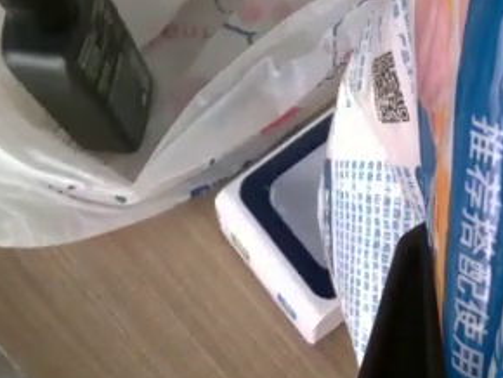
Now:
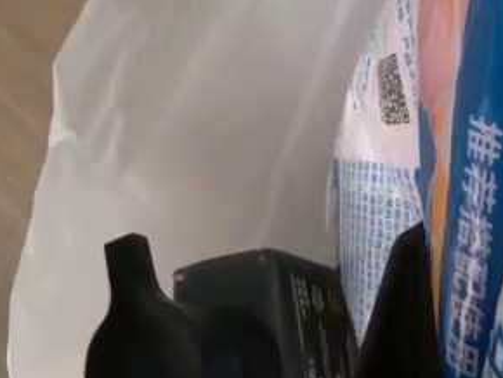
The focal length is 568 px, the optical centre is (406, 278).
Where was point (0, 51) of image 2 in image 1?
out of view
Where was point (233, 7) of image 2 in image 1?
out of view
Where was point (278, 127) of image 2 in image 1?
out of view
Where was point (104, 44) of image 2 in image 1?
out of view
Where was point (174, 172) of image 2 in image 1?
out of view
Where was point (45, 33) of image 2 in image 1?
out of view
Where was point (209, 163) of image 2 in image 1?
out of view
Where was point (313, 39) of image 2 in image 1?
out of view
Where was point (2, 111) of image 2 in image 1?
out of view
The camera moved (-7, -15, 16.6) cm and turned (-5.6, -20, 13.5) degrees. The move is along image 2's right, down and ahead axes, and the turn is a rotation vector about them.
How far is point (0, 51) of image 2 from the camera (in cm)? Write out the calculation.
Same point in image 1: out of view, so can't triangulate
Estimated depth ≈ 31.8 cm
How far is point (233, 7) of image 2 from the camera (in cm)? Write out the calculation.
Same point in image 1: out of view, so can't triangulate
Estimated depth ≈ 22.6 cm
